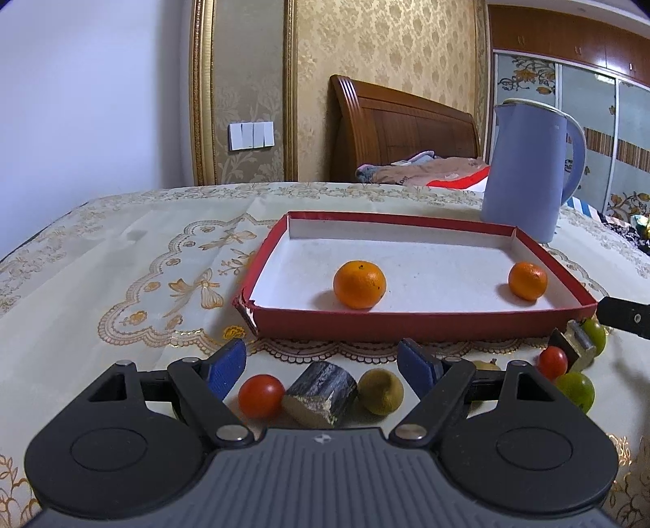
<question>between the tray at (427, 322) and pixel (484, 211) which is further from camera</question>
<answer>pixel (484, 211)</answer>
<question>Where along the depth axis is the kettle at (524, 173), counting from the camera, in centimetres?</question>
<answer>38.9 cm</answer>
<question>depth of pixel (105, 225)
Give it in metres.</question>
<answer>0.435 m</answer>
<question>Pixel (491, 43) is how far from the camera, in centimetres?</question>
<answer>235.9 cm</answer>
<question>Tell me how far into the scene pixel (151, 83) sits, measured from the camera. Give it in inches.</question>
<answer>27.2 in</answer>
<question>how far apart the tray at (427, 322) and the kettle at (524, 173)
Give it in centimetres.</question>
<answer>36.4 cm</answer>
